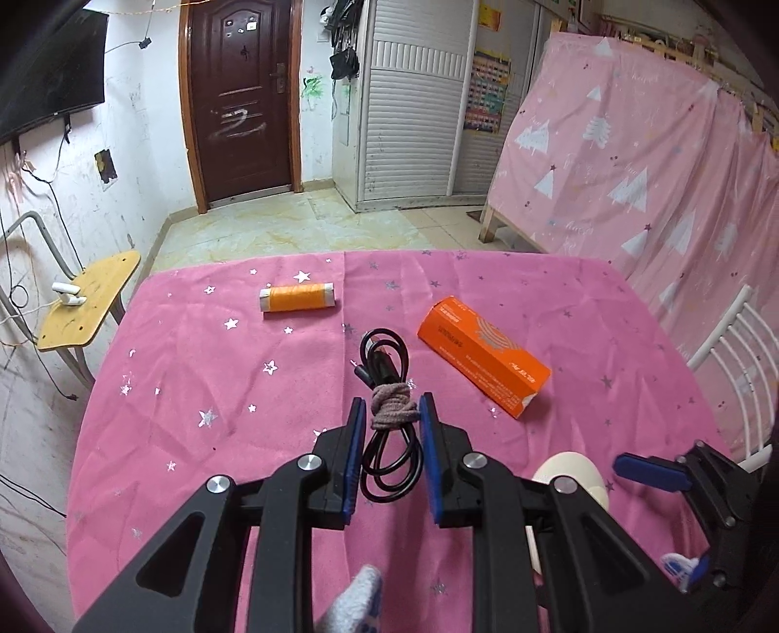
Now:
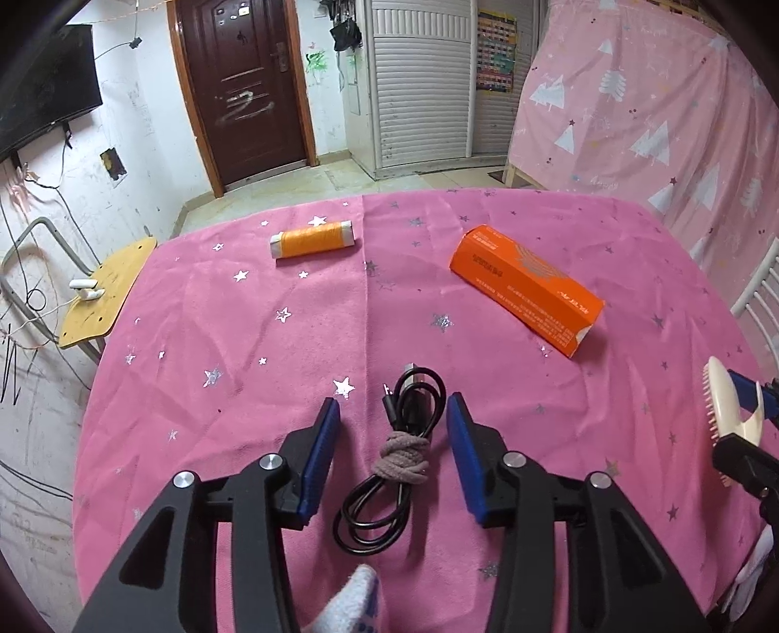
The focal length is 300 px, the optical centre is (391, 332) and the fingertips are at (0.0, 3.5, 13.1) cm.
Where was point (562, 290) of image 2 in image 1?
[513, 361]
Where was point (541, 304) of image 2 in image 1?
[494, 373]
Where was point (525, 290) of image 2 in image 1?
[480, 360]
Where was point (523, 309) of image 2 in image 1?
[478, 376]
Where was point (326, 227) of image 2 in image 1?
[311, 287]
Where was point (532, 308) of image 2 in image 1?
[486, 376]
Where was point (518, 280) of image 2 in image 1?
[475, 351]
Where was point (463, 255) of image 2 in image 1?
[430, 326]
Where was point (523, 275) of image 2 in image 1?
[480, 347]
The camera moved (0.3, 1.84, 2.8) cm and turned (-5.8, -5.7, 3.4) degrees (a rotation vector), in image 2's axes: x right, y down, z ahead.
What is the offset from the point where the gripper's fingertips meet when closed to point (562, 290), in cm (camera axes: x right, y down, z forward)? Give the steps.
In image 1: (513, 361)
Lens distortion: too large to triangulate
Depth ~ 14.1 cm
Right of the camera ~ 9.2 cm
Down from the camera ~ -2.2 cm
From the fingertips = (right, down, depth) - fingertips = (9.2, -2.2, 14.1) - (0.0, 3.5, 13.1) = (9.2, -5.7, 1.0) cm
Between the fingers? no
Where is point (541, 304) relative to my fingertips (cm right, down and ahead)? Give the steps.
In image 1: (494, 373)
Lens distortion: too large to triangulate
Depth ~ 14.5 cm
Right of the camera ~ 8.0 cm
Down from the camera ~ -1.5 cm
From the fingertips = (right, down, depth) - fingertips = (8.0, -1.5, 14.5) - (0.0, 3.5, 13.1) = (8.0, -5.0, 1.4) cm
Between the fingers? no
